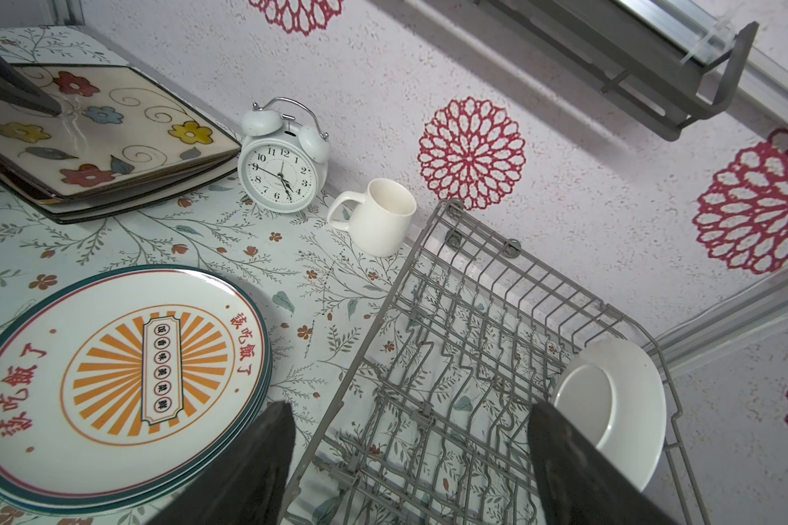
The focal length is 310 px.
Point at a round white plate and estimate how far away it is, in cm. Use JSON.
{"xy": [610, 399], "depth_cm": 31.0}
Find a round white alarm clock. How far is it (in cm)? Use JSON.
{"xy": [286, 149], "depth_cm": 40.0}
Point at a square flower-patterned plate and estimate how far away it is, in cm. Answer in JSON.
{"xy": [126, 134], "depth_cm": 36.9}
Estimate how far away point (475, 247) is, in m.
0.551
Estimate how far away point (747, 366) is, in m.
0.438
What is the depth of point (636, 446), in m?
0.269
